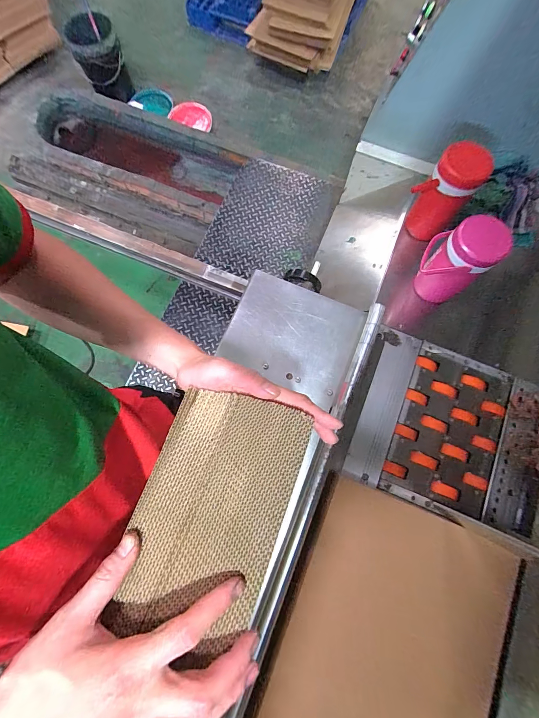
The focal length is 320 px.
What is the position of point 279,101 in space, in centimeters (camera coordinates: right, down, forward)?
(6.9, -186.2, 228.3)

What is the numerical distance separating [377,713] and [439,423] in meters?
0.661

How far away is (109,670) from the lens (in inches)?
8.37

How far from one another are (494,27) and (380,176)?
0.403 meters

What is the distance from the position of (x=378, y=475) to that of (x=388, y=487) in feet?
0.112

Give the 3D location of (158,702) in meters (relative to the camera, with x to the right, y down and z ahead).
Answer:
(-0.076, 0.236, 0.217)

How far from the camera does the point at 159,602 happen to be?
26.1 centimetres

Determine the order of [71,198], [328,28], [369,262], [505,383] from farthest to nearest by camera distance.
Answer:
[71,198] > [328,28] > [369,262] > [505,383]

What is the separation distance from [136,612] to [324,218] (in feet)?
5.767

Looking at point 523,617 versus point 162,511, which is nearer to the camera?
point 162,511

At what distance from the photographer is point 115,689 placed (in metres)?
0.209

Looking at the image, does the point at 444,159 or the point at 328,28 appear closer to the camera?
the point at 444,159

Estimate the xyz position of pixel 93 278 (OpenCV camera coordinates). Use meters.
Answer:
(-0.204, -0.093, 0.364)

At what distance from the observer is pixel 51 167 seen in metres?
2.075

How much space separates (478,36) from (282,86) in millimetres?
1927

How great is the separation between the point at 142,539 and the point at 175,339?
19.3cm

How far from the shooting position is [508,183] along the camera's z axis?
91.7 centimetres

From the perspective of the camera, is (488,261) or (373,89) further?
(373,89)

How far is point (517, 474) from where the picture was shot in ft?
2.571

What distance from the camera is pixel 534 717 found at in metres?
0.584

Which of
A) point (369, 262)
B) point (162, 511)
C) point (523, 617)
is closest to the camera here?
point (162, 511)

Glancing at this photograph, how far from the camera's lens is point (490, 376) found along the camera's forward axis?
85.6 cm

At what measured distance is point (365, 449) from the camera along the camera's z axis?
0.819 meters
